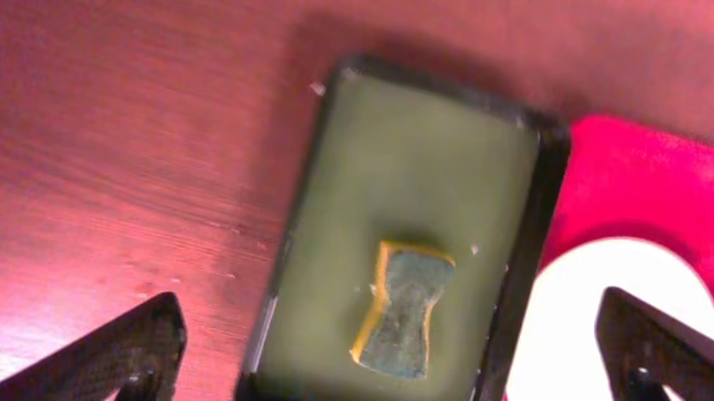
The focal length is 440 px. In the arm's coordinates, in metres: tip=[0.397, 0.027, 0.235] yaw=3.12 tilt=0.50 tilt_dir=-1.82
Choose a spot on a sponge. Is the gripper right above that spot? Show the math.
Sponge: at (414, 267)
Going straight down, the gripper lands at: (352, 211)
Error right in the picture ≈ 0.044 m
Error up in the picture ≈ -0.038 m
Picture right, in the arm's axes = (cos(yaw), sin(yaw)) = (cos(3.12), sin(3.12)) = (-1.000, 0.022)
Picture up, in the arm's axes = (-sin(yaw), cos(yaw)) = (-0.022, -1.000)
Move = error right * picture right + error up * picture up = 0.044 * (-1.000, 0.022) + (-0.038) * (-0.022, -1.000) = (-0.043, 0.039) m
New position = tip + move = (0.397, 0.027) + (-0.043, 0.039) = (0.354, 0.066) m
Distance to move = sqrt((-0.043)^2 + 0.039^2) = 0.058 m
Lined up (within 0.02 m)? 0.058 >= 0.02, so no
